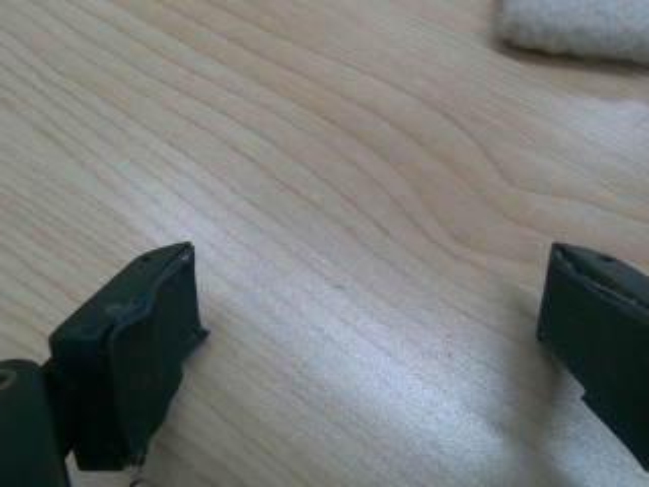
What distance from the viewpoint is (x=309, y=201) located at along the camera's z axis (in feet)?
0.395

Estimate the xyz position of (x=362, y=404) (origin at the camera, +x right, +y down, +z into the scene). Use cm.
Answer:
(0.8, 3.5, 9.6)

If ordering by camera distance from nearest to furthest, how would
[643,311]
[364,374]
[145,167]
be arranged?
[643,311] → [364,374] → [145,167]

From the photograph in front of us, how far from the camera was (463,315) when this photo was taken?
4.13 inches

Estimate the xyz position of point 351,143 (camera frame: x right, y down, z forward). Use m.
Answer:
(0.008, -0.030, 0.130)

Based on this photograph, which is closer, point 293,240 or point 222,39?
point 293,240

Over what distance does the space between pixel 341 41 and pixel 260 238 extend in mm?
80

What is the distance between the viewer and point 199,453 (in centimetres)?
9.1

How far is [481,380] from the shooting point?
0.321 ft

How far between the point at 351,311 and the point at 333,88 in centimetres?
7.5

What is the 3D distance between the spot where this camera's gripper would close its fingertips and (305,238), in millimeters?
19

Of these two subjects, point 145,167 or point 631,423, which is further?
point 145,167

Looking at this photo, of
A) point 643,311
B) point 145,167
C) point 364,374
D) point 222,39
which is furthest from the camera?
point 222,39

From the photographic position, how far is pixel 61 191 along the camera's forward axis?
0.403 ft

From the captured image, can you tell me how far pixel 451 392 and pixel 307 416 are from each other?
0.032 meters

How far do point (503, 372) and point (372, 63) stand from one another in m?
0.103

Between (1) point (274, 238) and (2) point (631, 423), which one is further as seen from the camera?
(1) point (274, 238)

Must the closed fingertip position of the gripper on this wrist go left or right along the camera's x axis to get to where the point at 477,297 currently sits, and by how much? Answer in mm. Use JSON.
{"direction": "right", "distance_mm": 27}

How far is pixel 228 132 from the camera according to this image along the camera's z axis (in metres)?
0.132

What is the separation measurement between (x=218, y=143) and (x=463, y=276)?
0.079m

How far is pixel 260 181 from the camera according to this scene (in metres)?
0.124

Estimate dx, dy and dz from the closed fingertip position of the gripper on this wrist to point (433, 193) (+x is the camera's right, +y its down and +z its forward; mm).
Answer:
(19, -22, 9)

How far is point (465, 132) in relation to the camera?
5.17 inches

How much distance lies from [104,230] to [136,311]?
60 millimetres

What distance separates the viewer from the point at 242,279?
0.361 ft

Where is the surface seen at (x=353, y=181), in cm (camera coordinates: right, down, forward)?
(0.8, -1.7, 12.3)

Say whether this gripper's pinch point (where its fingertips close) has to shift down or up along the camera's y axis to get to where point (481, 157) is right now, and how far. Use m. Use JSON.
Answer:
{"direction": "up", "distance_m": 0.034}
